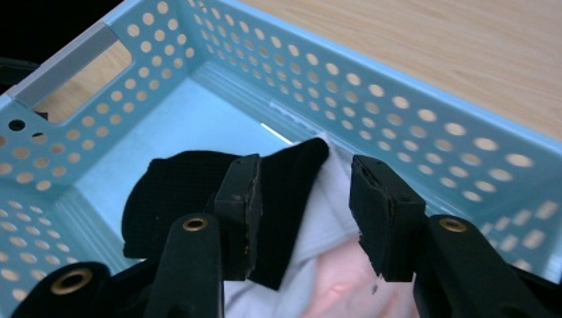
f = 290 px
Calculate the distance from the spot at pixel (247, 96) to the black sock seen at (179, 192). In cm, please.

approximately 10.7 cm

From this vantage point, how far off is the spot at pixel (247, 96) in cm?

approximately 25.9 cm

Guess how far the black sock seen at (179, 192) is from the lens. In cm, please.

approximately 20.0 cm

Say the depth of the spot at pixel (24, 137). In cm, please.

approximately 20.0 cm

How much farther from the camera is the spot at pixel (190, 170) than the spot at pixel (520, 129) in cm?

approximately 8.1 cm

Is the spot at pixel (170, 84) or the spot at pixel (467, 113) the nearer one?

the spot at pixel (467, 113)

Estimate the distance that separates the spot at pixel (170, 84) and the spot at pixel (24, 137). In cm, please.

approximately 11.6 cm

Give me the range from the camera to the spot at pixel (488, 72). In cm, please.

approximately 23.7 cm

